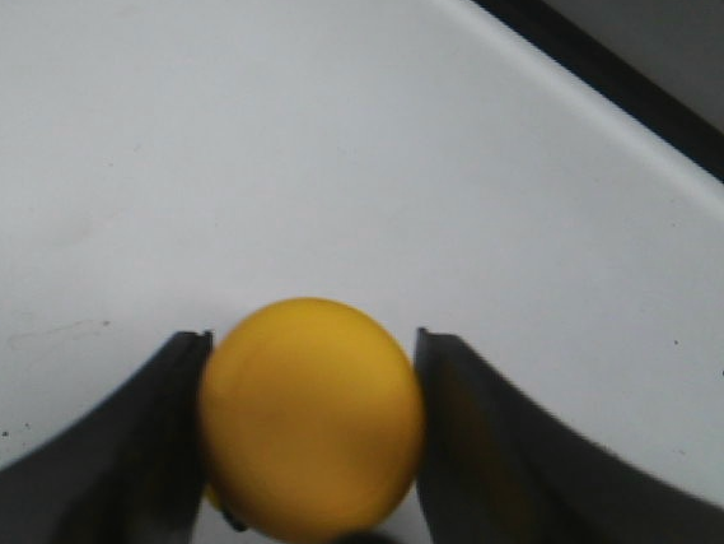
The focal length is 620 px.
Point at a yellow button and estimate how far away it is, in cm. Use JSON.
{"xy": [312, 408], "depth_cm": 10.2}
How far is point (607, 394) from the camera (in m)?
0.201
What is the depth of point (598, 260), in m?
0.216
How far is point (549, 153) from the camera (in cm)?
22.5
